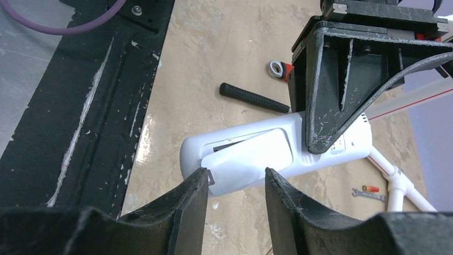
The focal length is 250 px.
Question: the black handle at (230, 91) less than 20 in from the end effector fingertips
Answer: Yes

